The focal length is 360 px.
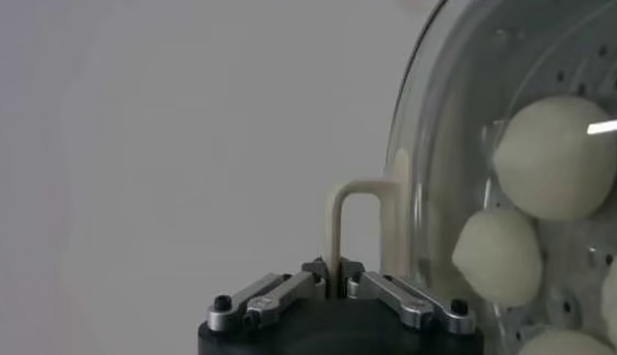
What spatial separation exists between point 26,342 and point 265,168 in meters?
0.418

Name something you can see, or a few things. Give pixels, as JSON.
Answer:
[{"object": "cover", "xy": [447, 105]}]

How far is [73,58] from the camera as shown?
53.8 centimetres

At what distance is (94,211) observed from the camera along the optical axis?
527 millimetres

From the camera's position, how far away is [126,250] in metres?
0.526

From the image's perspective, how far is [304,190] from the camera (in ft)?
1.774

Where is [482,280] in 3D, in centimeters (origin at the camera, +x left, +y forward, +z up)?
(-13.4, 27.3, -7.9)

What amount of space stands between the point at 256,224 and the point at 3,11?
486 millimetres

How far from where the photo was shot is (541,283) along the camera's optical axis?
0.854 feet

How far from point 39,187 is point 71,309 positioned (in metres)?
0.183

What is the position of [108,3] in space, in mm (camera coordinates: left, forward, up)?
(300, 544, 260)

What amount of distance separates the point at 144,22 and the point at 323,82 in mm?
284

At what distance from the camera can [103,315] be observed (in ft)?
1.704

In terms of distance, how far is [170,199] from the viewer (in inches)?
20.96

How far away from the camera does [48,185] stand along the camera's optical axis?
52.8 cm
